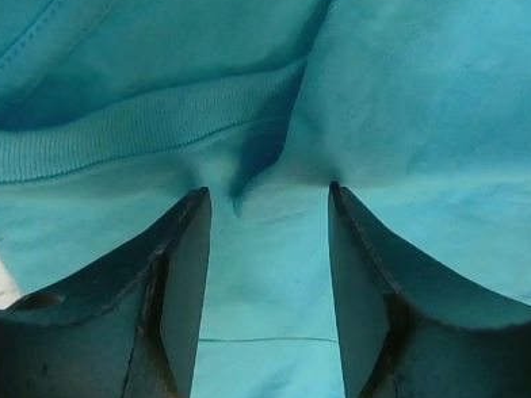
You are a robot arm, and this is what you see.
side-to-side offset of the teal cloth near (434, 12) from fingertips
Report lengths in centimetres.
right 4.3 cm

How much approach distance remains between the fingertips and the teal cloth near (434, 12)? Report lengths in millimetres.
29 mm

